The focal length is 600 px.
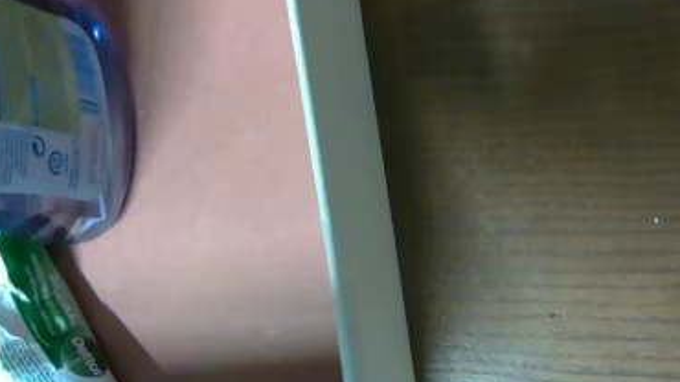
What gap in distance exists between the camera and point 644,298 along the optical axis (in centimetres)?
17.6

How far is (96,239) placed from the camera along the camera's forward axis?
217 mm

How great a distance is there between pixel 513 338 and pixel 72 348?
0.471ft

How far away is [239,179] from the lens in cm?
20.5

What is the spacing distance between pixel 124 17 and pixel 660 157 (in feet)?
0.60

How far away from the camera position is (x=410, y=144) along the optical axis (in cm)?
19.3

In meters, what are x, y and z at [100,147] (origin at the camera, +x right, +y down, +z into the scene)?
(-0.078, -0.014, 0.198)

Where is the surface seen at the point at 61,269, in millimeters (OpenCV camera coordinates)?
(-102, 29, 219)

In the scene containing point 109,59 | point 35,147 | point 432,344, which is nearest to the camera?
point 35,147

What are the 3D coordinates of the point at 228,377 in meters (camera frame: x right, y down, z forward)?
(-0.038, 0.065, 0.204)

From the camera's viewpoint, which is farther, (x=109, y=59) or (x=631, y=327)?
(x=109, y=59)

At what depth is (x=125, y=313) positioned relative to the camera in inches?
8.40

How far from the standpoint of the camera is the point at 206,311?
207 millimetres

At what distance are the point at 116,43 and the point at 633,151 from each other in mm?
176

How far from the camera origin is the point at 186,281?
0.684ft

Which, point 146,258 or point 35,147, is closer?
point 35,147

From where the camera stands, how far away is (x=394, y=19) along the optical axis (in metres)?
0.20

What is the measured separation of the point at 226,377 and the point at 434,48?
130 mm

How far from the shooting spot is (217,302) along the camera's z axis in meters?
0.21

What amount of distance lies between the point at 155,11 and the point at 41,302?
0.11 meters

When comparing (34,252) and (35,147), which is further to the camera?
(34,252)

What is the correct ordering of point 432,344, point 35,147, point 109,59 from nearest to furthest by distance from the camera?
point 35,147, point 432,344, point 109,59

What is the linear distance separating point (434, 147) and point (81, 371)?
0.14m
